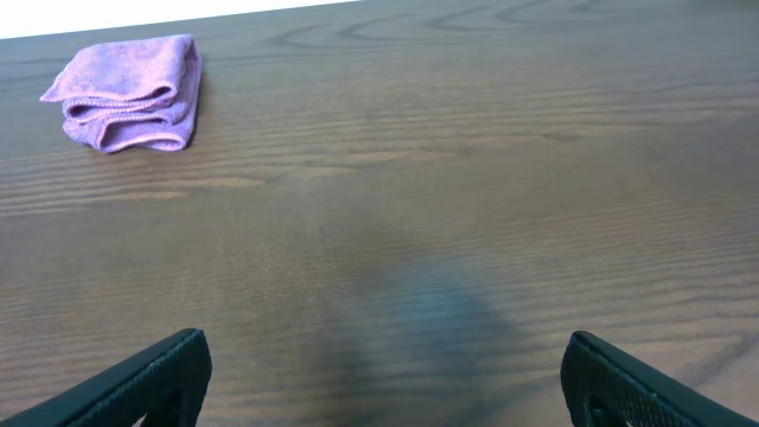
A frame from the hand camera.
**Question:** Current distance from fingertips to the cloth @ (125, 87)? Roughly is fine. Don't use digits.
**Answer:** thirty-six centimetres

